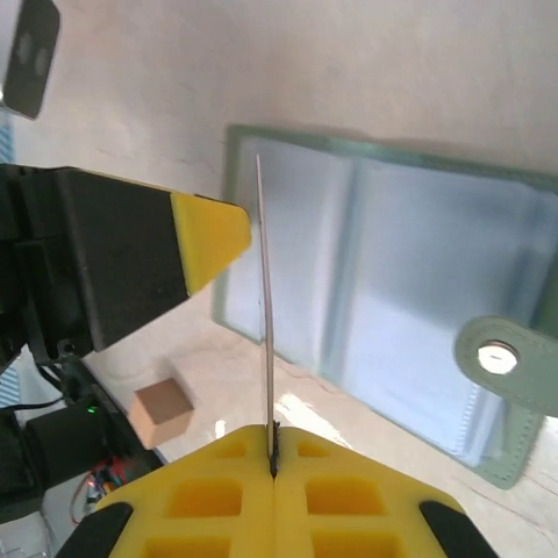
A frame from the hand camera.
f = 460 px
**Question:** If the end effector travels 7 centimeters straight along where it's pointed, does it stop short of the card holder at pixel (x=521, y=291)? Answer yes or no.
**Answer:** no

